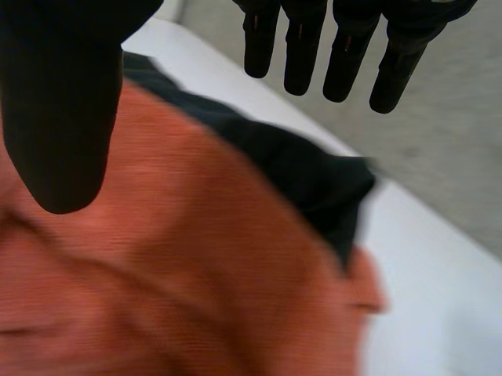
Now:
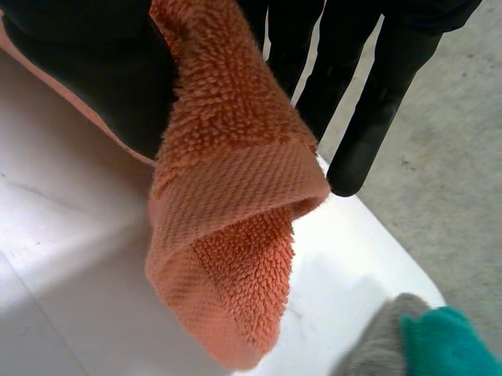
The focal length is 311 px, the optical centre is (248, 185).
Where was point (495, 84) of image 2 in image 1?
out of view
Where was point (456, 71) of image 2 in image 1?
out of view
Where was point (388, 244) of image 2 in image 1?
out of view
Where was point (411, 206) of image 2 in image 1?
out of view
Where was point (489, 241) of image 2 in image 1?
out of view
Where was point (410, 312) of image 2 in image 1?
out of view
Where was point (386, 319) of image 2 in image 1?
out of view
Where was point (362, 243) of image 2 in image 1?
out of view
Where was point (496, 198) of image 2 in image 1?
out of view
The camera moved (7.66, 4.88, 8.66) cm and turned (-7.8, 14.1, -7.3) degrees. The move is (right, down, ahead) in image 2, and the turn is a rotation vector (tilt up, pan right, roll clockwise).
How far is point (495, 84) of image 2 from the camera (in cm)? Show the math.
Match in image 1: out of view, so can't triangulate
Depth ≈ 47.4 cm
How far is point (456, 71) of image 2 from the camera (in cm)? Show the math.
Match in image 1: out of view, so can't triangulate
Depth ≈ 49.2 cm
